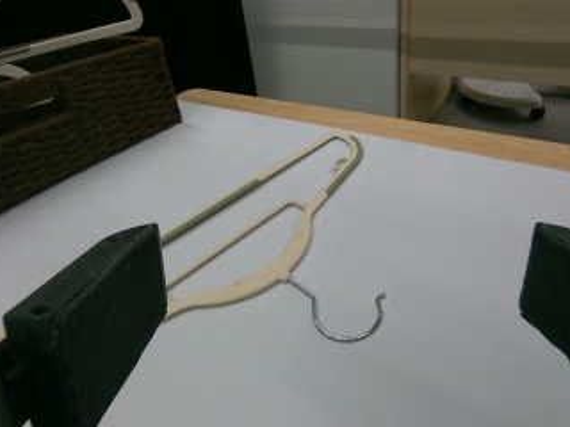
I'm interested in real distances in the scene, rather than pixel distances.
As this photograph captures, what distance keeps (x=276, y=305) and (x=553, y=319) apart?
0.210 metres

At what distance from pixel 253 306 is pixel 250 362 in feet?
0.145

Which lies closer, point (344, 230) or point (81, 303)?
point (81, 303)

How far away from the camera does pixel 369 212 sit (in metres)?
0.344

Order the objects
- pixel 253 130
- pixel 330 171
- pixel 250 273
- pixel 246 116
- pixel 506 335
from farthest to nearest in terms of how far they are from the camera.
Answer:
pixel 246 116
pixel 253 130
pixel 330 171
pixel 250 273
pixel 506 335

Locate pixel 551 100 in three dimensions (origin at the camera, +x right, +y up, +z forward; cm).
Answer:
(125.3, 53.2, 173.9)

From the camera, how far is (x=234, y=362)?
9.67 inches

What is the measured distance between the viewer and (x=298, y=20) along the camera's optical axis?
62.48 inches

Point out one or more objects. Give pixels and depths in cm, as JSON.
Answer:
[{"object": "hook", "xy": [346, 340], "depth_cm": 24.3}]

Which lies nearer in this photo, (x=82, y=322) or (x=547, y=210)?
(x=82, y=322)

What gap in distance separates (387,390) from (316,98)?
165.7cm

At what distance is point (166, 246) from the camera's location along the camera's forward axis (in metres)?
0.351

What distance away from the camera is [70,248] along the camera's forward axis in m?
0.369

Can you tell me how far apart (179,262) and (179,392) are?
0.119 m

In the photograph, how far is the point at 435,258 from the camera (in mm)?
287

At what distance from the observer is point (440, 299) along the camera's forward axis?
25.7 centimetres

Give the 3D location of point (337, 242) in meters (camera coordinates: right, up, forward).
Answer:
(0.044, -0.024, 0.319)

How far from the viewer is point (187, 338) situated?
26.6cm
